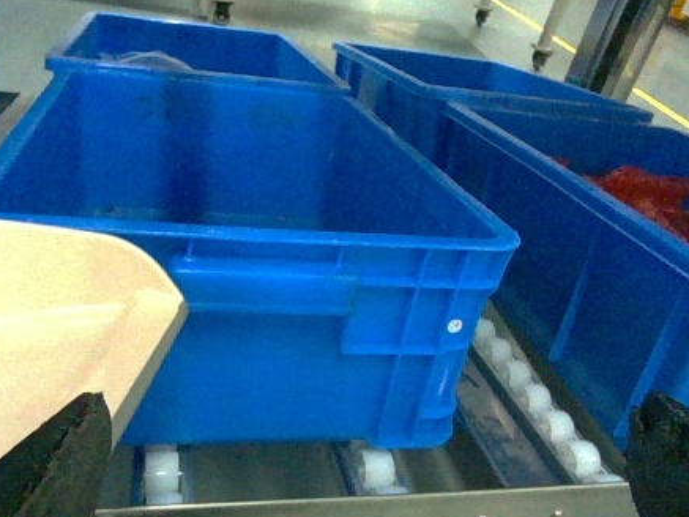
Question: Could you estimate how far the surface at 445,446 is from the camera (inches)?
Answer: 18.4in, roughly.

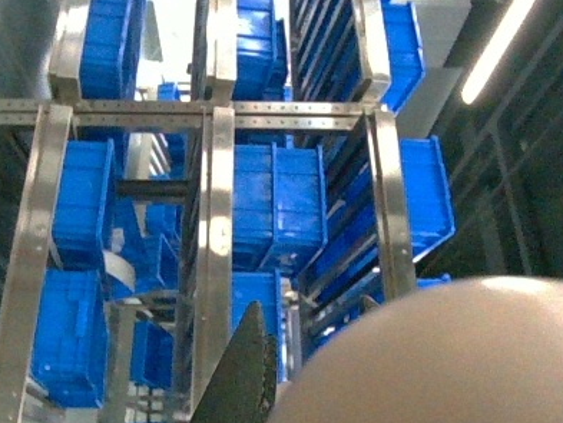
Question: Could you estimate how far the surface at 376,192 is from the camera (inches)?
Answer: 74.3in, roughly.

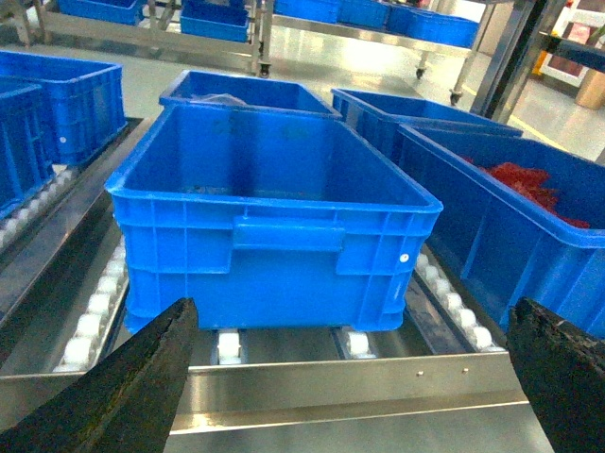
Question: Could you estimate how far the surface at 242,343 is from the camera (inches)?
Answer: 16.1in, roughly.

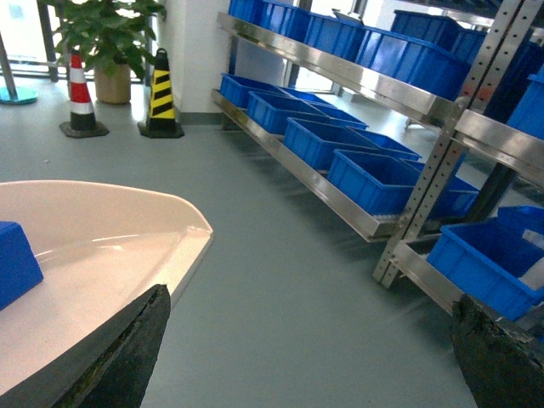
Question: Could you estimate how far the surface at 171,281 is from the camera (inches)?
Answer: 9.0in, roughly.

